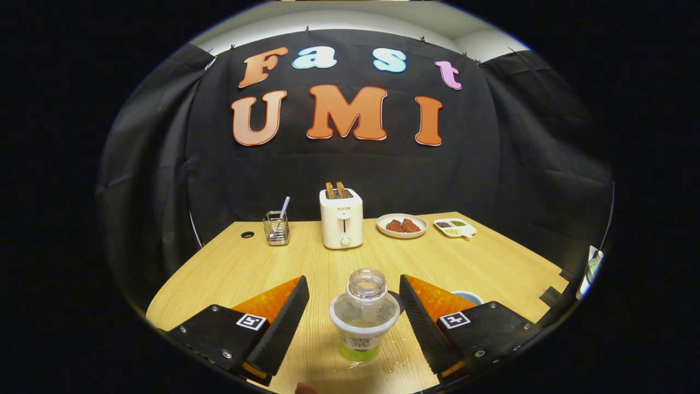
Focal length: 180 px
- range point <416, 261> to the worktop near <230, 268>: 47 cm
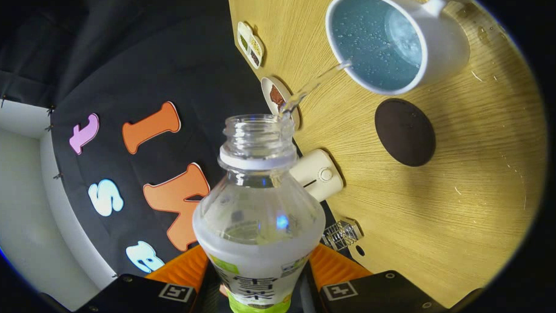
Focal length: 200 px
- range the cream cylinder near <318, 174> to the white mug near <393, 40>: 32 cm
